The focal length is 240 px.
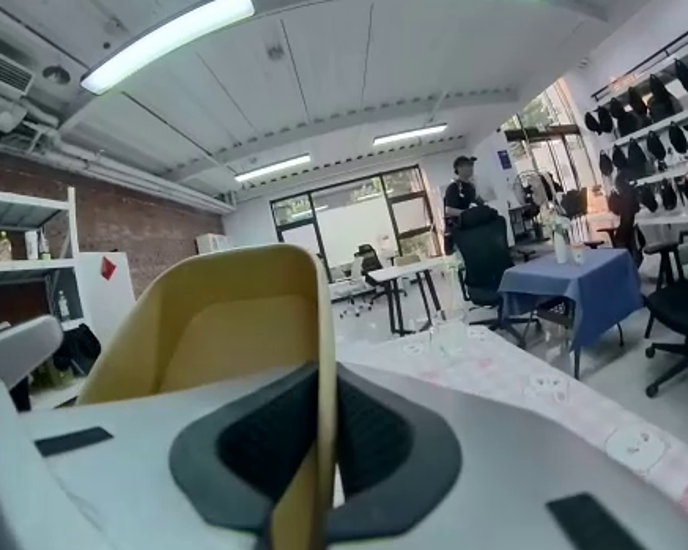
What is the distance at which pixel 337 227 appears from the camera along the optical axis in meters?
4.56

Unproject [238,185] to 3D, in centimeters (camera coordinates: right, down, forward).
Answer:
(-206.2, -173.3, 416.8)

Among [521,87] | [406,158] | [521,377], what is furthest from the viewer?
[406,158]

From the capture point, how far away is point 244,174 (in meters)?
3.17

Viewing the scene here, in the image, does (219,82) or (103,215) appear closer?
(219,82)

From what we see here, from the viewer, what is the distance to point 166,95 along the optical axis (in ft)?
4.79

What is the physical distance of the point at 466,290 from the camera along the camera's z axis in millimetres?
1975

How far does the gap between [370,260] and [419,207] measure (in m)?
1.55

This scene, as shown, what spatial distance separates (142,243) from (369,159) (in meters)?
4.13

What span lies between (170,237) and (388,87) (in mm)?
3725

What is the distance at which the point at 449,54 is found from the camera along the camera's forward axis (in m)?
1.88

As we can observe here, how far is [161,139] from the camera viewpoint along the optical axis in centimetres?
205.2

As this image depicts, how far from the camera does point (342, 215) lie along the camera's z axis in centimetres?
453.0

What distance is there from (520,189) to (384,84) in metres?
4.04

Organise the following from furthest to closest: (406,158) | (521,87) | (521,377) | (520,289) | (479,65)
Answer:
1. (406,158)
2. (521,87)
3. (479,65)
4. (520,289)
5. (521,377)

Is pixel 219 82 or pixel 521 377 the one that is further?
pixel 219 82

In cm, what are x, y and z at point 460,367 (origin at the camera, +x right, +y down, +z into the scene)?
(25.1, 20.3, 48.7)

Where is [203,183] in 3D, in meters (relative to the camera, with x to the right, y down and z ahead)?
(-2.496, -1.589, 3.615)

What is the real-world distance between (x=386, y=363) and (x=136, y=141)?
3.26 meters

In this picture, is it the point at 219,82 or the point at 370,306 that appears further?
the point at 370,306

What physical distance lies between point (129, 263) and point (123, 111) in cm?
172.7

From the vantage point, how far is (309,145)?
3.41 m

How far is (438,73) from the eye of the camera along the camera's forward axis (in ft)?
7.33
